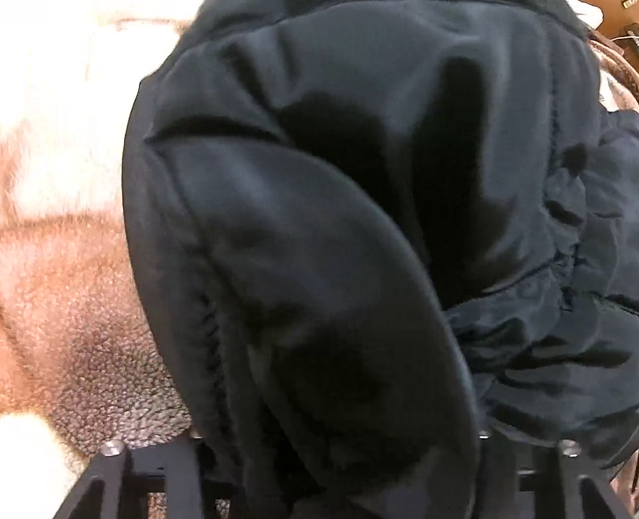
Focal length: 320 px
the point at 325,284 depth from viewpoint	6 cm
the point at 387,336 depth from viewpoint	6 cm
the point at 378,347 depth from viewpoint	6 cm
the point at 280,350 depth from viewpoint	7 cm
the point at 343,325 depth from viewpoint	6 cm
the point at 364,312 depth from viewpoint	6 cm
